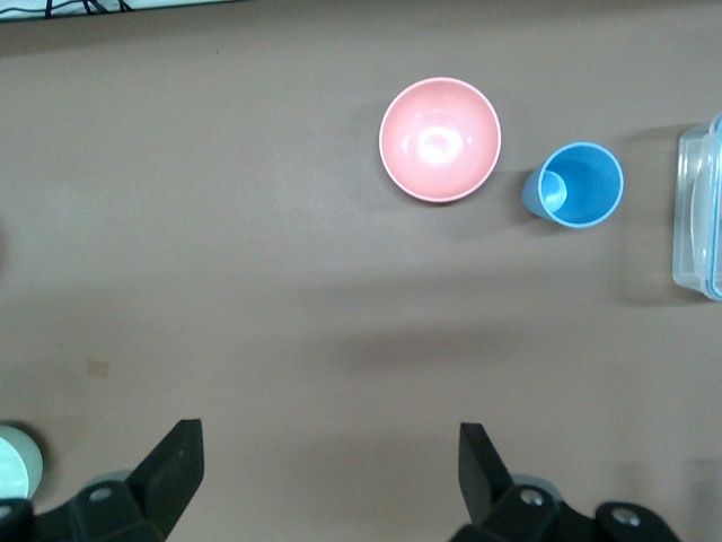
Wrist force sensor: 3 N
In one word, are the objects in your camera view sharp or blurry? Sharp
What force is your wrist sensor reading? My wrist force sensor reads 3 N.
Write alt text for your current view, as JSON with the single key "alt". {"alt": "Overhead view of a pink bowl, a blue cup and a clear container on a greyish-beige surface, with black gripper fingers at the bottom."}
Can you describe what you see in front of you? I'm looking down at a plain greyish-beige surface with a pink bowl, a blue cup and a clear container with blue edging towards the upper right. A pale mint-green round object is partly in view at the lower left. Two black gripper fingers reach in from the bottom edge.
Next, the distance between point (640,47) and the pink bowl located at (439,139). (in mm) 260 millimeters
